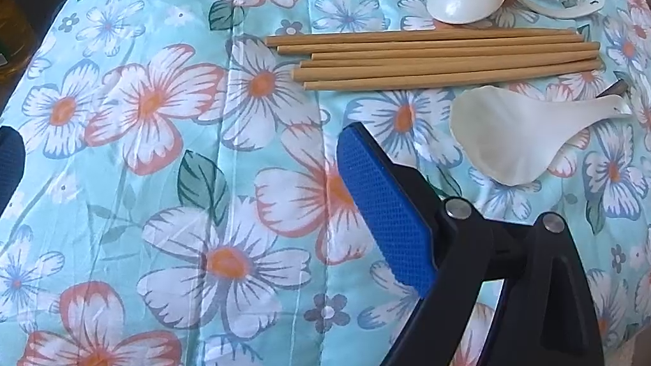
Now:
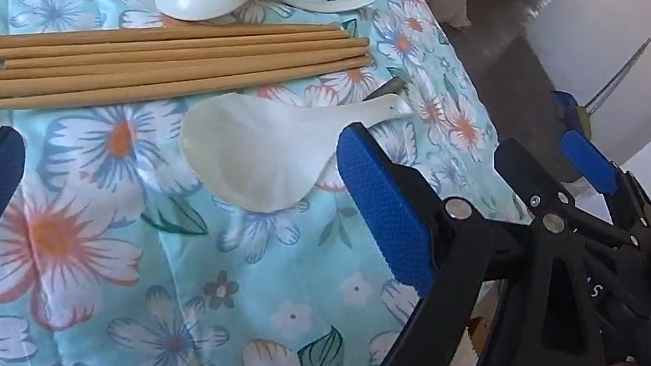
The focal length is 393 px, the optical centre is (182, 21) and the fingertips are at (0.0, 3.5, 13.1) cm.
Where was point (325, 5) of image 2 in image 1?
[564, 11]
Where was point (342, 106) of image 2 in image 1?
[575, 103]
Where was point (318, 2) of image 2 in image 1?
[558, 9]
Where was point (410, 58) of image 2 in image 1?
[634, 64]
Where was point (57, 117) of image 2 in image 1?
[355, 98]
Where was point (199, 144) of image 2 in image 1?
[463, 126]
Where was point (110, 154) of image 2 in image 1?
[394, 129]
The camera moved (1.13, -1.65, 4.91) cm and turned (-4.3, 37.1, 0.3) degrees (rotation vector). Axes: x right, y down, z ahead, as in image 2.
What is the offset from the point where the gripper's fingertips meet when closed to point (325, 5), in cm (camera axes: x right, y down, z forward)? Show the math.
In image 1: (564, 11)
Lens distortion: too large to triangulate
Depth ≈ 27.8 cm
Right of the camera ≈ 10.6 cm
Down from the camera ≈ -1.2 cm
From the fingertips = (right, down, depth) - fingertips = (10.6, -1.2, 27.8) - (0.0, 3.5, 13.1) = (10.6, -4.7, 14.7) cm
Between the fingers? no
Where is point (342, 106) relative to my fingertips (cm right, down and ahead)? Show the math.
In image 1: (575, 103)
Lens distortion: too large to triangulate
Depth ≈ 21.2 cm
Right of the camera ≈ 9.3 cm
Down from the camera ≈ 5.0 cm
From the fingertips = (right, down, depth) - fingertips = (9.3, 5.0, 21.2) - (0.0, 3.5, 13.1) = (9.3, 1.5, 8.1) cm
Between the fingers? no
